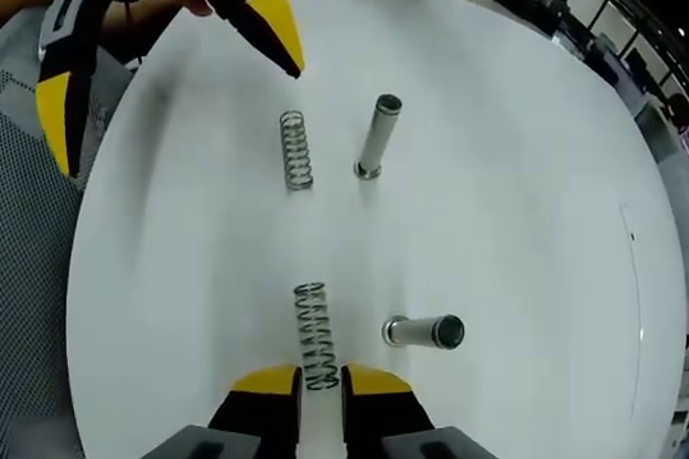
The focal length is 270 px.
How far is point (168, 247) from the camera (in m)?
0.141
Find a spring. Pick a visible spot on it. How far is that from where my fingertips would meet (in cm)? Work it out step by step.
Where the fingertips would meet: at (319, 375), depth ≈ 12.5 cm
Spring: at (320, 368), depth ≈ 12.2 cm
Forward = object depth - fingertip depth = 12.2 - 12.5 = -0.3 cm
Right of the fingertips ≈ 0.0 cm
Down from the fingertips ≈ -0.5 cm
Straight-line distance = √(forward² + right² + down²) = √((-0.3)² + 0.0² + (-0.5)²) = 0.6 cm
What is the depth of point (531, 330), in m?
0.127
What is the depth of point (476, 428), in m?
0.110
